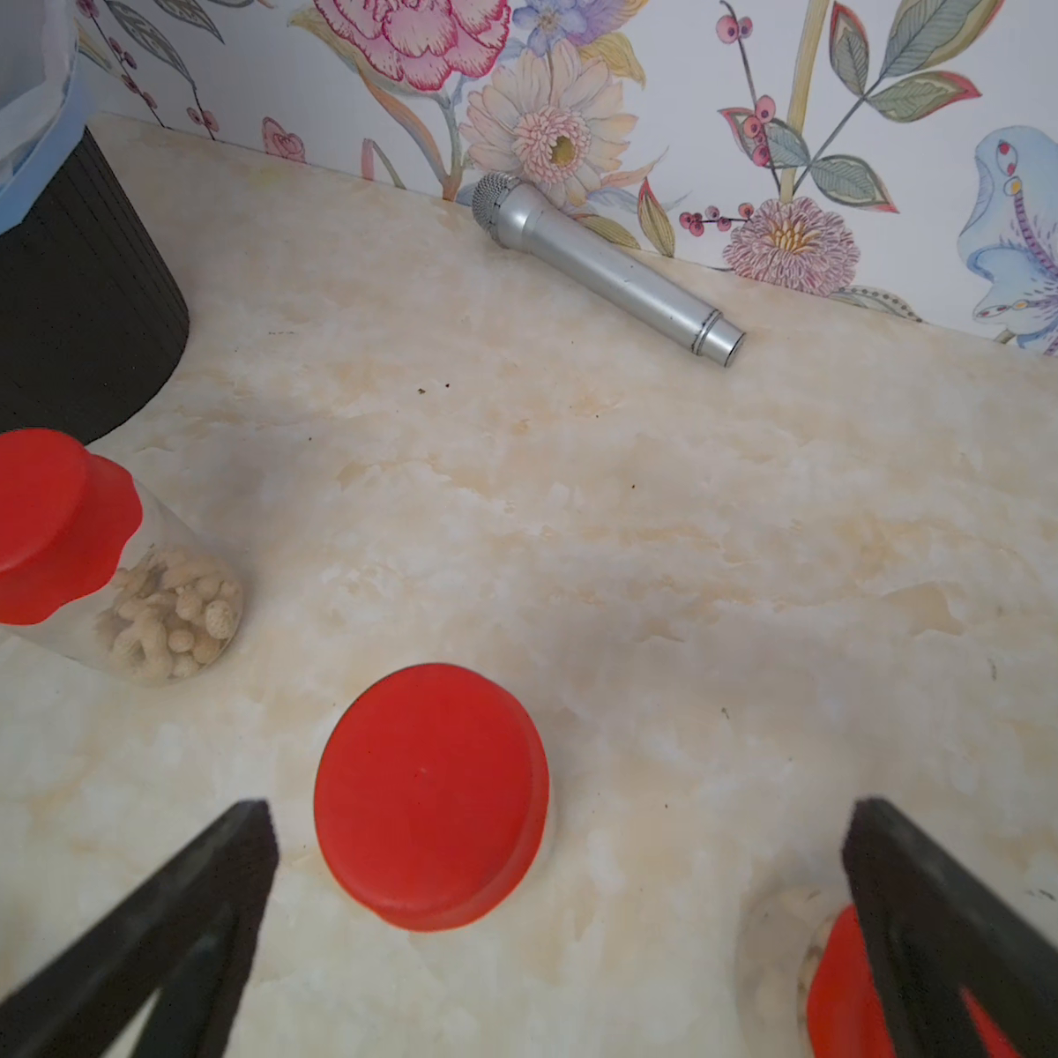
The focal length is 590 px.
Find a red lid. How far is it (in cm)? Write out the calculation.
Location: (433, 765)
Edge pixels: (336, 727), (529, 865)
Size in the image = sqrt((529 - 336)^2 + (865 - 727)^2) = 237 px
Actual size ≈ 6.9 cm
Depth = focal length * actual size / size in the image = 590 * 6.9 / 237 = 17.2 cm
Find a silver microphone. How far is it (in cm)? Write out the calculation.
Location: (516, 214)
Edge pixels: (473, 190), (741, 340)
Size in the image = sqrt((741 - 473)^2 + (340 - 190)^2) = 307 px
Actual size ≈ 22.8 cm
Depth = focal length * actual size / size in the image = 590 * 22.8 / 307 = 43.8 cm
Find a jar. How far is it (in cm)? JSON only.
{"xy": [57, 548], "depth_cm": 22.1}
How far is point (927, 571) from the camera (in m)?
0.339
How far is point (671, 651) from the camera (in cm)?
32.2
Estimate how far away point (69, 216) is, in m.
0.325
